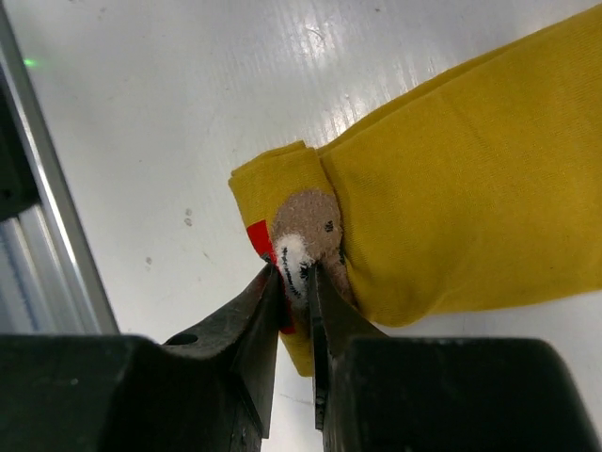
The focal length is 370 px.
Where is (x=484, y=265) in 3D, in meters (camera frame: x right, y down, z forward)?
(0.060, 0.014, 0.125)

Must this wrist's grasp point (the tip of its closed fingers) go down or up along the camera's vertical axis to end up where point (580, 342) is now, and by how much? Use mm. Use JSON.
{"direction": "down", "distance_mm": 22}

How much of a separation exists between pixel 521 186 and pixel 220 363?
10.8cm

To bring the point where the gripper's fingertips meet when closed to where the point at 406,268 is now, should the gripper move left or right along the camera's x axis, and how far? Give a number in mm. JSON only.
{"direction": "right", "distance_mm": 41}

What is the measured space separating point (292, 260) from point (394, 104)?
0.067 m

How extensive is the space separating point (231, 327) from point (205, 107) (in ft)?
0.404

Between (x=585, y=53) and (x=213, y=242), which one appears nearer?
(x=585, y=53)

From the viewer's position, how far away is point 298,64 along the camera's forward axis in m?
0.151

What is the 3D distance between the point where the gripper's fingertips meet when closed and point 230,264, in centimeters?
4.7

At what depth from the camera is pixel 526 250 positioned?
0.120 meters

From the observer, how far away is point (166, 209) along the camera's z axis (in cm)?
19.4

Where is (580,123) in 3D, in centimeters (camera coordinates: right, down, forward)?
(8.1, -3.0, 10.9)

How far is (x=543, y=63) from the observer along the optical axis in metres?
0.110

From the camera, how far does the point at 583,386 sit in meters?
0.129

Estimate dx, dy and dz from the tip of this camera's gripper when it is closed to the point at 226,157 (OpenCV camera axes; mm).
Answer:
(-33, -50, 24)

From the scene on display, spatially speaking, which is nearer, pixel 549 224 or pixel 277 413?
pixel 549 224

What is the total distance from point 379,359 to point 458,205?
0.105 metres

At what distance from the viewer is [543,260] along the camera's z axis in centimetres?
11.9

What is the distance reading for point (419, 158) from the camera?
0.130m

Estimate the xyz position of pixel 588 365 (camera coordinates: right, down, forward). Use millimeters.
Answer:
(97, 49, 127)

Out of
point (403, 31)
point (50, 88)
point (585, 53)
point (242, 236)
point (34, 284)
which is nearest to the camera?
point (585, 53)

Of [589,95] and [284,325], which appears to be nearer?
[589,95]

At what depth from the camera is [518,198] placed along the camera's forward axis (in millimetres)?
118

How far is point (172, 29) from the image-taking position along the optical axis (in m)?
0.173

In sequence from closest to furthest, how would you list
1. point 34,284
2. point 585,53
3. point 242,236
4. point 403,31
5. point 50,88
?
point 585,53 < point 403,31 < point 242,236 < point 50,88 < point 34,284

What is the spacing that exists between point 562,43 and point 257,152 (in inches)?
4.55

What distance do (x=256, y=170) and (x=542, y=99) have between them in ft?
0.305
